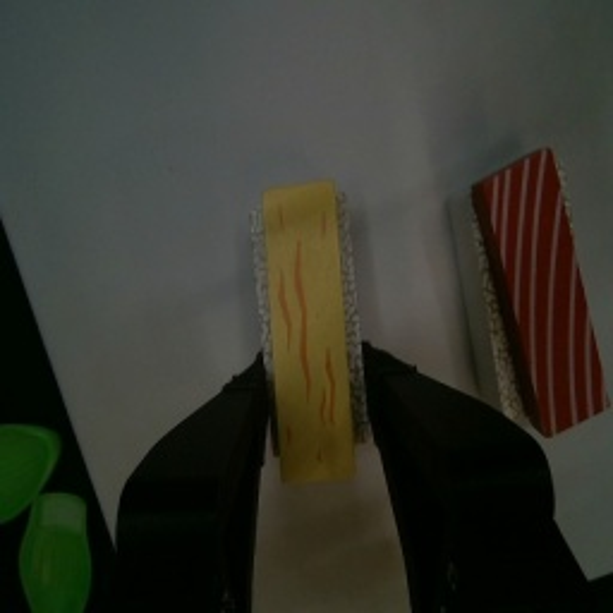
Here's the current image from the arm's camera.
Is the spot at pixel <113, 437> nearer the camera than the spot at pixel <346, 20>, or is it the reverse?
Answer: spot at pixel <346, 20>
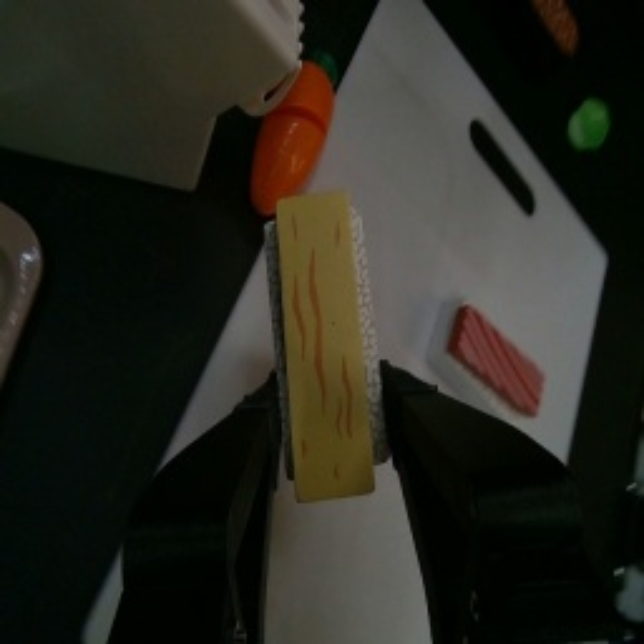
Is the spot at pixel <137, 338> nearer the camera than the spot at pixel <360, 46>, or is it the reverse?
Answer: spot at pixel <137, 338>
